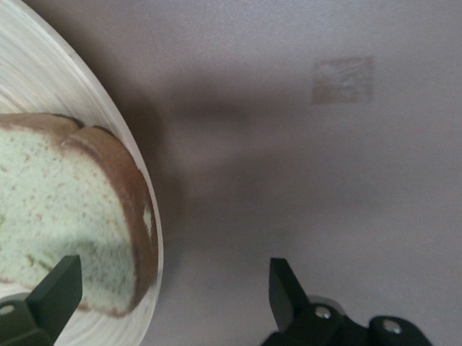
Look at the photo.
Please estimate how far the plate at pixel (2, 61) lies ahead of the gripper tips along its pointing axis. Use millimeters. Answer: Counting only the direction the gripper points, the plate at pixel (2, 61) is ahead of the jaw tips by 15 mm.
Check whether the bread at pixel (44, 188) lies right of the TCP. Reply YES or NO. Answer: NO
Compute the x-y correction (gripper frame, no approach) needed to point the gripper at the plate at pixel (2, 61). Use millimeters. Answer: The sideways and vertical offset from the gripper's axis to the plate at pixel (2, 61) is 92 mm left and 105 mm up.
